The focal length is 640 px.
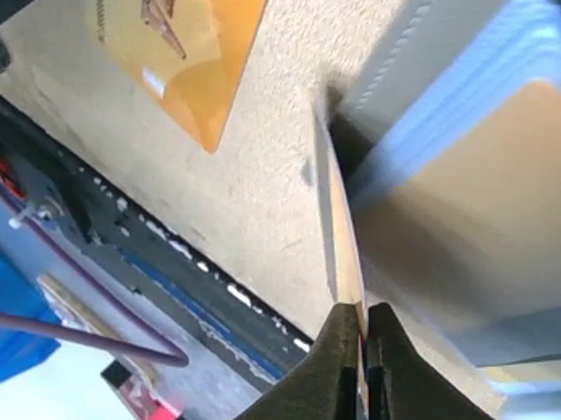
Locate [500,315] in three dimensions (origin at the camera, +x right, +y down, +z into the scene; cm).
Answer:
(5.0, 2.4, 13.9)

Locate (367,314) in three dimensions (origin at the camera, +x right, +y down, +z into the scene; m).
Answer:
(0.018, 0.022, 0.130)

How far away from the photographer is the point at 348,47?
4.91 inches

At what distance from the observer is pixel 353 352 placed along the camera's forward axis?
0.356ft

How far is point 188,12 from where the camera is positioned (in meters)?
0.158

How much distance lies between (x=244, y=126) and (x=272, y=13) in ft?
0.155

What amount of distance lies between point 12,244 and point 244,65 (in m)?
0.593

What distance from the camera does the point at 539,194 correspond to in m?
0.101

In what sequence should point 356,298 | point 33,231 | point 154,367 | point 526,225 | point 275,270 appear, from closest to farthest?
point 526,225, point 356,298, point 275,270, point 33,231, point 154,367

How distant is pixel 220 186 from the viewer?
22.0cm

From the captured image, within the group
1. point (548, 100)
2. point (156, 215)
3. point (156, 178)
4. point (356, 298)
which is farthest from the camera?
point (156, 215)

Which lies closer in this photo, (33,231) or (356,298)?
(356,298)

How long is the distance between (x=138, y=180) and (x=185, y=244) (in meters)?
0.036

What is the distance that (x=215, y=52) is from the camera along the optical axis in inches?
6.35

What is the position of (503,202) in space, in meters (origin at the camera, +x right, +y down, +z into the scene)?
(0.040, -0.001, 0.110)

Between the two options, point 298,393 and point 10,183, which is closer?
point 298,393

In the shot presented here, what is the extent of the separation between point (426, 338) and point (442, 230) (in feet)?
0.212

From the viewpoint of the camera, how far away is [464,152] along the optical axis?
10.8cm

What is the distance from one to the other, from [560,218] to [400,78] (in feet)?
0.125

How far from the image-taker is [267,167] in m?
0.185

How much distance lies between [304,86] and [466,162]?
0.158 feet

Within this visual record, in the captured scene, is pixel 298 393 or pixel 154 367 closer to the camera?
pixel 298 393

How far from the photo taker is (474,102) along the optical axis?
9.9 cm
